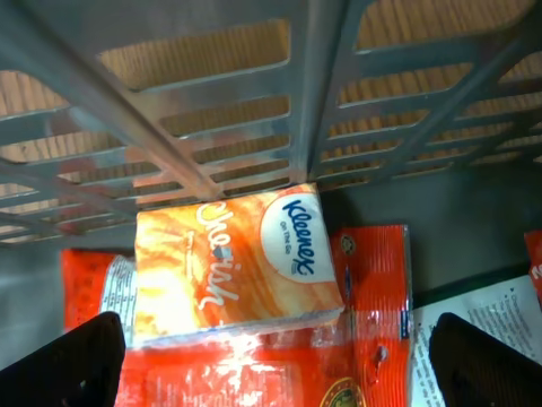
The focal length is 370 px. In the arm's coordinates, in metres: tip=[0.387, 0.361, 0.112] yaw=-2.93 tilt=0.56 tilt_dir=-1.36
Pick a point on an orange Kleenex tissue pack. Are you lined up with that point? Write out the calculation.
Orange Kleenex tissue pack: pixel (238, 266)
Going straight down, the gripper lands at: (270, 311)
Error right in the picture ≈ -0.012 m
Error up in the picture ≈ 0.015 m
Picture right, in the arm's axes = (cos(yaw), sin(yaw)) = (cos(-2.93), sin(-2.93)) = (-0.978, -0.210)
Picture up, in the arm's axes = (-sin(yaw), cos(yaw)) = (0.210, -0.978)
Move = error right × picture right + error up × picture up = -0.012 × (-0.978, -0.210) + 0.015 × (0.210, -0.978) = (0.015, -0.012) m
Goal = tip + move = (0.387, 0.361) + (0.015, -0.012) = (0.402, 0.349) m
Distance to move = √(0.015² + (-0.012)²) = 0.019 m
Lined up (within 0.02 m)? 0.019 < 0.02, so yes
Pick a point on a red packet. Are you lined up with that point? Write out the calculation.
Red packet: pixel (373, 329)
Going straight down, the gripper lands at: (270, 311)
Error right in the picture ≈ 0.045 m
Error up in the picture ≈ -0.015 m
Picture right, in the arm's axes = (cos(yaw), sin(yaw)) = (cos(-2.93), sin(-2.93)) = (-0.978, -0.210)
Picture up, in the arm's axes = (-sin(yaw), cos(yaw)) = (0.210, -0.978)
Move = error right × picture right + error up × picture up = 0.045 × (-0.978, -0.210) + (-0.015) × (0.210, -0.978) = (-0.047, 0.005) m
Goal = tip + move = (0.387, 0.361) + (-0.047, 0.005) = (0.340, 0.366) m
Distance to move = √((-0.047)² + 0.005²) = 0.047 m
Lined up (within 0.02 m)? 0.047 ≥ 0.02, so no
